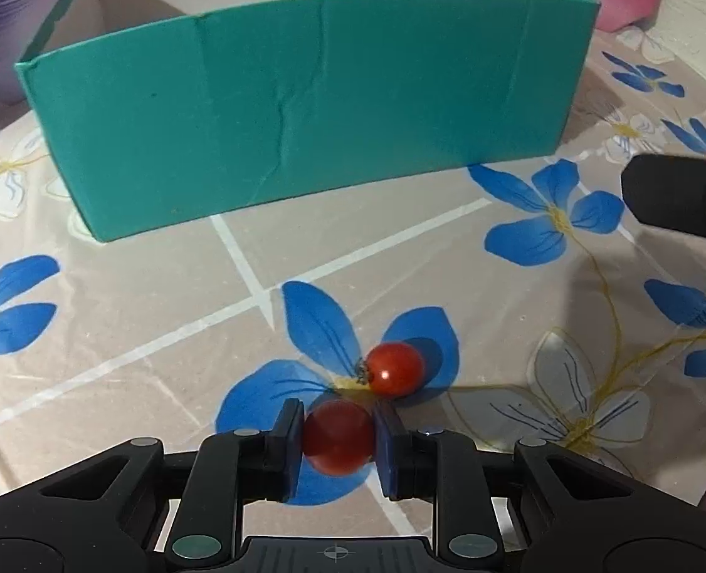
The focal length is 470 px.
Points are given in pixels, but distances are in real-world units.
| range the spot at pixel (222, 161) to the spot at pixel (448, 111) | 114 millimetres. |
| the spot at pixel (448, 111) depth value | 223 millimetres. |
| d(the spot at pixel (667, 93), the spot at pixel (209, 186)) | 440 millimetres. |
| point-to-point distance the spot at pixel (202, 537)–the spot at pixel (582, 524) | 61 millimetres. |
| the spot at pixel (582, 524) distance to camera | 63 millimetres. |
